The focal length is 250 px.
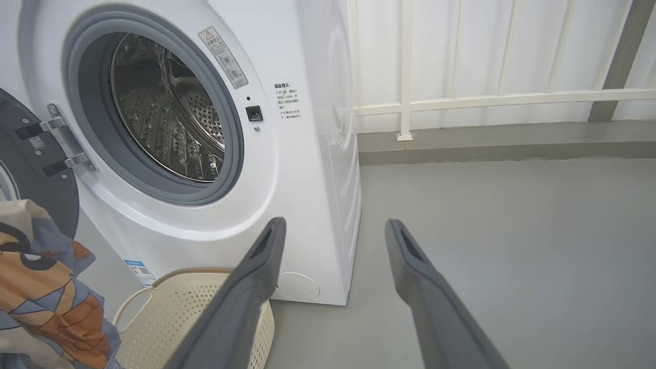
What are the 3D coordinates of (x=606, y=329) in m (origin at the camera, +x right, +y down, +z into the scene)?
(0.521, 0.272, 0.439)

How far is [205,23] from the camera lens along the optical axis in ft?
1.032

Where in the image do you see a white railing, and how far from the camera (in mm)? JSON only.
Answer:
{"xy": [487, 100], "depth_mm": 1019}

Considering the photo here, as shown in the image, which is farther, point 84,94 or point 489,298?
point 489,298

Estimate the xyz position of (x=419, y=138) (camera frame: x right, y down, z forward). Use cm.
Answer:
(42.7, -20.2, 116.2)

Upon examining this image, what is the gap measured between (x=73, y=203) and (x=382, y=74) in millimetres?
1056

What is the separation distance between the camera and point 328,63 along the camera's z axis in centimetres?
40.5

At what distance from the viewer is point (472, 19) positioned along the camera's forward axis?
917 millimetres

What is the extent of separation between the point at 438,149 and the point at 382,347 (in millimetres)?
819

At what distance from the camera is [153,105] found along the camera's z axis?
0.554 m

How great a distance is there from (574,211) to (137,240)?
115.1 centimetres

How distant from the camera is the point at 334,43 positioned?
1.433 ft

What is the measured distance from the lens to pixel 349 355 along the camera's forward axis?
48.3cm

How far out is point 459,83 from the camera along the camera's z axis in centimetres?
103.8

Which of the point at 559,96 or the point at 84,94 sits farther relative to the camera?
the point at 559,96

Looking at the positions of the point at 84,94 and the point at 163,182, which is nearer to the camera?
the point at 84,94

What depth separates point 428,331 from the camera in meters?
0.067

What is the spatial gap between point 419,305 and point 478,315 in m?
0.567
